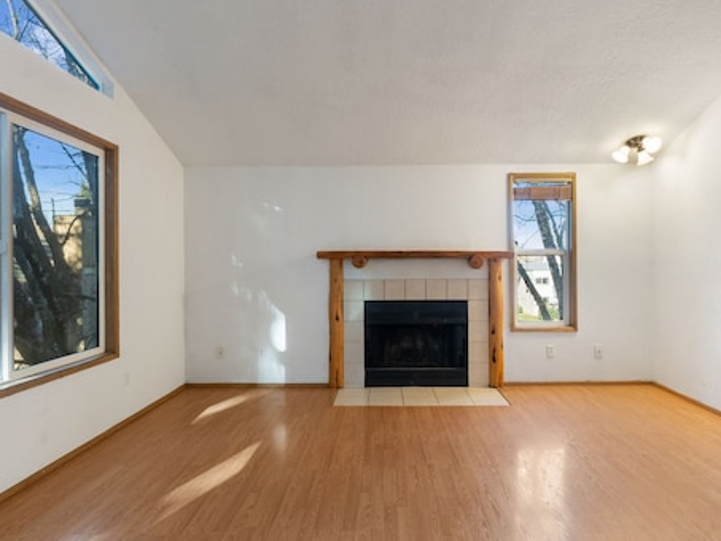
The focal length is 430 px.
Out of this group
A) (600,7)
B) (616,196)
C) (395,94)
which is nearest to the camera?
(600,7)

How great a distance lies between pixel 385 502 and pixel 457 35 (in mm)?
2888

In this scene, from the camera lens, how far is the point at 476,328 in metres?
4.33

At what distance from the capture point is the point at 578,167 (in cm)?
430

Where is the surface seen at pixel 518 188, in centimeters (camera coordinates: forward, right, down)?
(439, 164, -84)

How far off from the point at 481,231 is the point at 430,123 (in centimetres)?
124

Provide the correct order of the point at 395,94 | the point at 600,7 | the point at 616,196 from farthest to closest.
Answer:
the point at 616,196
the point at 395,94
the point at 600,7

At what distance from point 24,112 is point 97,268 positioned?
1135 mm

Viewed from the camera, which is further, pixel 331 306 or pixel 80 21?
pixel 331 306

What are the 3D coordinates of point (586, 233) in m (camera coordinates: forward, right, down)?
(4.27, 2.30, -0.38)

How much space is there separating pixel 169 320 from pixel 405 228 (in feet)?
7.96

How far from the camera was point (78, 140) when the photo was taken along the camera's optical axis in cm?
309

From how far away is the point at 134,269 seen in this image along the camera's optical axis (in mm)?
3606

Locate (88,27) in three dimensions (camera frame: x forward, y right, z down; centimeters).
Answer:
(292, -173, -155)

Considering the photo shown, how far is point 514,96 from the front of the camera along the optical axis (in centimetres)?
345

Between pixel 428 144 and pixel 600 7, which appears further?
pixel 428 144

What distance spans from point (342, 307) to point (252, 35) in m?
2.47

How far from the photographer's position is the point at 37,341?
2.72 meters

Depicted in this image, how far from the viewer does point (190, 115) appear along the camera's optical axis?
376 centimetres

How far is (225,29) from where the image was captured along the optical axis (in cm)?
293

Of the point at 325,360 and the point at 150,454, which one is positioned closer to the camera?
the point at 150,454

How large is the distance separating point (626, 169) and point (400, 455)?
3635 mm

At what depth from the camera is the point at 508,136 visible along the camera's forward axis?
3.92 meters
